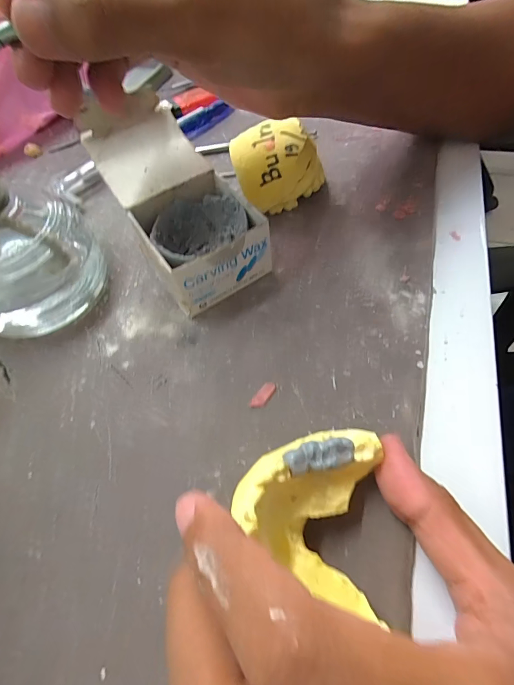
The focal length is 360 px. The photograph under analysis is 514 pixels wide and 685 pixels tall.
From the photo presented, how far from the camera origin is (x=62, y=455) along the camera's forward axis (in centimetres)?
15.4

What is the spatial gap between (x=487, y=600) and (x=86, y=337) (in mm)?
191

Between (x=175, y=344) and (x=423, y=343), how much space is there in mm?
120

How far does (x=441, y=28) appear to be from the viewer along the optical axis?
18.3cm

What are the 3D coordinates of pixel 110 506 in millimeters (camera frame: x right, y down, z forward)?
(-58, 65, 142)

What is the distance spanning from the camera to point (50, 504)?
0.472 ft

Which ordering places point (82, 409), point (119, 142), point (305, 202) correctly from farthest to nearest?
point (305, 202) > point (119, 142) > point (82, 409)

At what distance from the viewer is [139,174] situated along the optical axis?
19.3 cm

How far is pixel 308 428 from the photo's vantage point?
6.02 inches

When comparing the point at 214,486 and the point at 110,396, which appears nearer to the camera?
the point at 214,486

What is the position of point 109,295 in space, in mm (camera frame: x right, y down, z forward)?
(-83, -26, 201)

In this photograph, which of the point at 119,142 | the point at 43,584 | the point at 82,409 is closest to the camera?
the point at 43,584

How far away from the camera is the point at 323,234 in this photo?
8.41 inches

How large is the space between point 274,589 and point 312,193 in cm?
21.5

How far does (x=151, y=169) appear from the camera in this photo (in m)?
0.193

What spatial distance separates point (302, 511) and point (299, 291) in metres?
0.110

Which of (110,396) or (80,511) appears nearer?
(80,511)

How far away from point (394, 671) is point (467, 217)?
0.223m

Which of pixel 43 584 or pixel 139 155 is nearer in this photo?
pixel 43 584

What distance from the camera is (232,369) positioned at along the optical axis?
0.169 meters

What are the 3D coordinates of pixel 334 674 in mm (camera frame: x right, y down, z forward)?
(13, 55, 59)

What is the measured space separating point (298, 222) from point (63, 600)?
212 millimetres

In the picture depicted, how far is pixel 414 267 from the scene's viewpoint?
19.5cm
